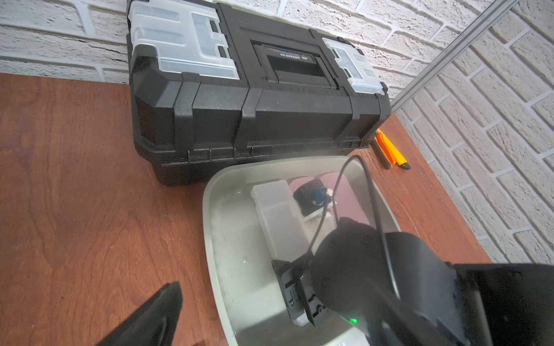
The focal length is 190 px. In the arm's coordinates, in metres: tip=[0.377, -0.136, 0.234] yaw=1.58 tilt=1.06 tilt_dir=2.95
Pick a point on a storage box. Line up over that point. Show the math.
Storage box: at (249, 88)
Going straight down, the gripper lands at: (225, 298)
Gap right in the picture ~ -0.015 m (measured in the arm's xy plane; from this camera angle, the point appears right of the landing spot)
Gap up in the picture ~ 0.191 m
Picture right, in the arm's axes = (cos(yaw), sin(yaw)) = (cos(1.58), sin(1.58)) = (-0.009, 1.000)
Picture up, in the arm's axes = (-sin(yaw), cos(yaw)) = (-1.000, -0.009)
Move = gap right * picture right + gap up * picture up = -0.015 * (-0.009, 1.000) + 0.191 * (-1.000, -0.009) = (-0.191, -0.017) m
Goal = tip + move = (0.377, -0.136) + (-0.191, -0.017) = (0.186, -0.153) m
Distance to move = sqrt((-0.191)**2 + (-0.017)**2) = 0.192 m
Lined up to begin with (within 0.02 m)? 0.192 >= 0.02, so no
